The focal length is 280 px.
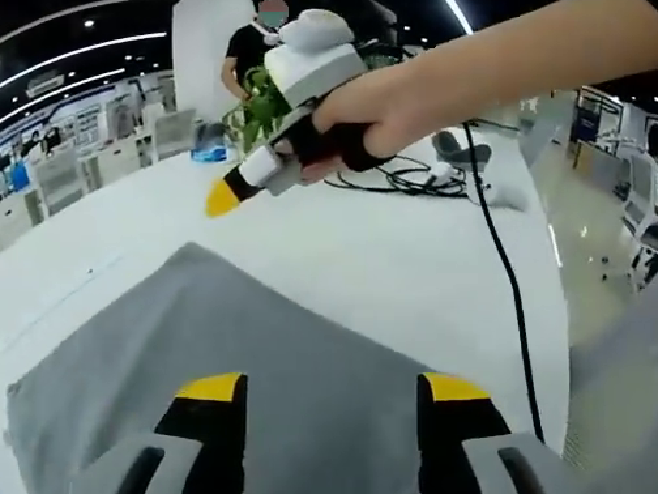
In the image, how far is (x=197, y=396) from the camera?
8.4 centimetres

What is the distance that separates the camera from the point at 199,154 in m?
0.778

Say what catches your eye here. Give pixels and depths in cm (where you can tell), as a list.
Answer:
- black cable (511,275)
- towel (235,365): 20.5 cm
- white table (366,247): 34.9 cm

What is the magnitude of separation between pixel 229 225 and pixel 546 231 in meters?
0.544

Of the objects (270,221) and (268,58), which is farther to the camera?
(270,221)

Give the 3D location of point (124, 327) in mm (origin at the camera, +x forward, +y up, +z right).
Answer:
(230, -85, -222)

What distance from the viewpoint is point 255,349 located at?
0.722 feet

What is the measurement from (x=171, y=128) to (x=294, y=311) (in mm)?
2653

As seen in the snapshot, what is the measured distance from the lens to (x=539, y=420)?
0.137 metres

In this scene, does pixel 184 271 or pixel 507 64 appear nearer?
pixel 507 64

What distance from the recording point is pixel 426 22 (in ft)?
12.102

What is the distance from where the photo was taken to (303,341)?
0.748ft

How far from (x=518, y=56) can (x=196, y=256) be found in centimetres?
39.2

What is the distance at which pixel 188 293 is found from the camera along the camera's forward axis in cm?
28.0

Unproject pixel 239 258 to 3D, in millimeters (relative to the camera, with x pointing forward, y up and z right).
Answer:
(335, -14, -112)

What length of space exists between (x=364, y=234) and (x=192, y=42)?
3607 mm

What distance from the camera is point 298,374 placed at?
0.656 ft
